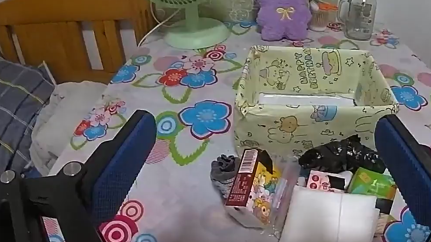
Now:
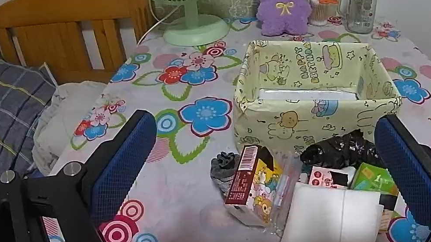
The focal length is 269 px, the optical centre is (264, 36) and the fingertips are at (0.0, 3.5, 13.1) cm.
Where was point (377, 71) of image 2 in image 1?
[376, 78]
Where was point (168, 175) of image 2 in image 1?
[169, 177]
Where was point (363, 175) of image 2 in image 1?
[360, 180]
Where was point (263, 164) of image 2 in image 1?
[262, 167]
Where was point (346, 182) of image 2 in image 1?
[343, 186]
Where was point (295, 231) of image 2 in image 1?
[293, 233]
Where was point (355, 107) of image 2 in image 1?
[353, 113]
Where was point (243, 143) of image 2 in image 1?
[243, 146]
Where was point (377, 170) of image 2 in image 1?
[374, 174]
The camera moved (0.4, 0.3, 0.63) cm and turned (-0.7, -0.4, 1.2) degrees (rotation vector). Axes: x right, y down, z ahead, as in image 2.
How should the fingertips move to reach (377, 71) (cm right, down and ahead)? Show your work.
Match in image 1: (376, 78)
Lens distortion: small
Without the rotation = (376, 78) rotated by (0.7, 0.4, -1.2) degrees = (379, 72)
Disparity in x = 379 − 377 = 2 px, too small to triangulate
Depth ≈ 34.8 cm
Right of the camera ≈ 15.7 cm
Down from the camera ≈ 5.0 cm
From the fingertips = (right, down, depth) − fingertips = (15.7, 5.0, 34.8) − (0.0, 3.5, 13.1) = (15.7, 1.5, 21.7) cm
Between the fingers? no
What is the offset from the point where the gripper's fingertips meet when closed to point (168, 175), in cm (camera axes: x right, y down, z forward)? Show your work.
Match in image 1: (169, 177)
Lens distortion: too large to triangulate
Depth ≈ 28.7 cm
Right of the camera ≈ -12.0 cm
Down from the camera ≈ 17.4 cm
From the fingertips = (right, down, depth) − fingertips = (-12.0, 17.4, 28.7) − (0.0, 3.5, 13.1) = (-12.0, 13.9, 15.6) cm
Between the fingers? no
